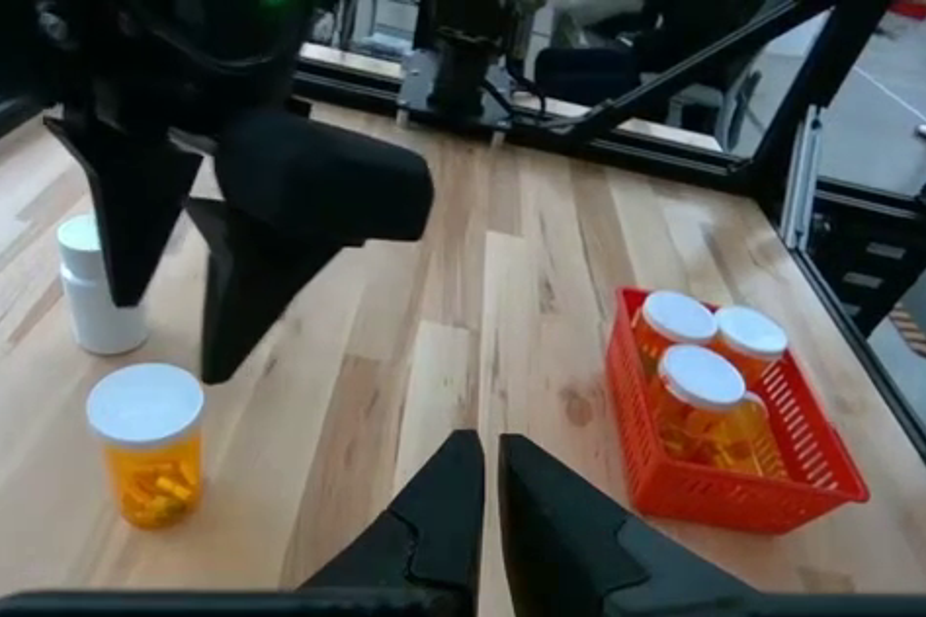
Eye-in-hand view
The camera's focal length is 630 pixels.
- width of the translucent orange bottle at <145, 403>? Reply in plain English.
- Side to side, the width of the translucent orange bottle at <145, 403> is about 3.8 centimeters.
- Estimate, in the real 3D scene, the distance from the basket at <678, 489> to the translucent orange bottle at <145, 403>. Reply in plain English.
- The 3D distance between the basket at <678, 489> and the translucent orange bottle at <145, 403> comes to 26.0 centimeters.
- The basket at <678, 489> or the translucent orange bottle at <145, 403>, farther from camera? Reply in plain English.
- Out of the basket at <678, 489> and the translucent orange bottle at <145, 403>, the one further from the camera is the basket.
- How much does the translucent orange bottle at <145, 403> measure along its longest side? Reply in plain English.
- The maximum extent of the translucent orange bottle at <145, 403> is roughly 7.5 centimeters.
